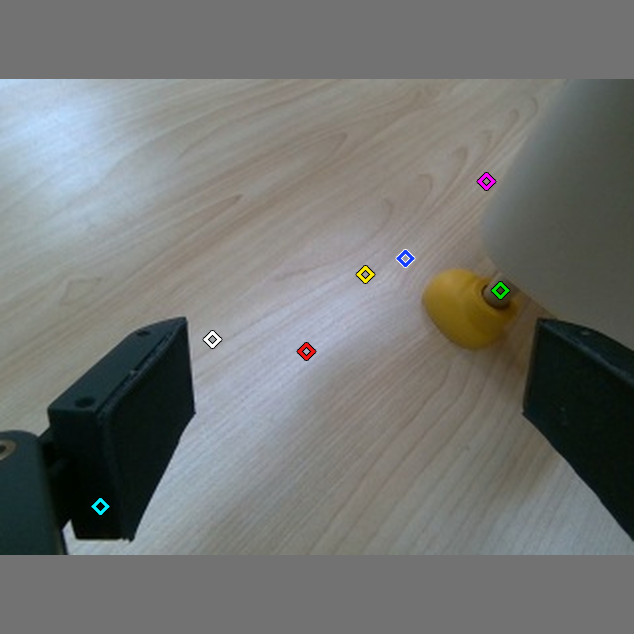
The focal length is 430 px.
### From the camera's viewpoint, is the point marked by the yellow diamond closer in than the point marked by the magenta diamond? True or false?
true

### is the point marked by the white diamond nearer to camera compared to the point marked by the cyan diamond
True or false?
false

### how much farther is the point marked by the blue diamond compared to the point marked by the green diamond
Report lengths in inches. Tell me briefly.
2 inches, approximately.

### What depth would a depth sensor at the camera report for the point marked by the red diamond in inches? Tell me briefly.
8 inches or so.

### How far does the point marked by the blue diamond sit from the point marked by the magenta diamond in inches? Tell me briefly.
About 4 inches apart.

